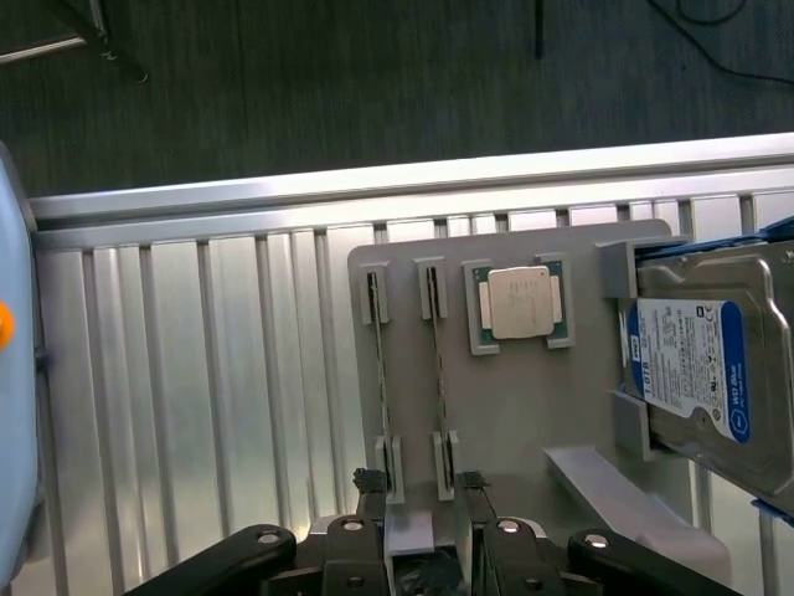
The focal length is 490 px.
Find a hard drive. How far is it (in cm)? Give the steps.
Pixel: (707, 329)
Edge pixels: (707, 252), (707, 467)
Size in pixels = 467 - 252 = 215 px
Actual size ≈ 10.0 cm
Depth = focal length · actual size / size in pixels = 490 · 10.0 / 215 = 22.8 cm
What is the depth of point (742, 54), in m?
1.16
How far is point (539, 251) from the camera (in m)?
0.31
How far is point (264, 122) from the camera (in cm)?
115.4
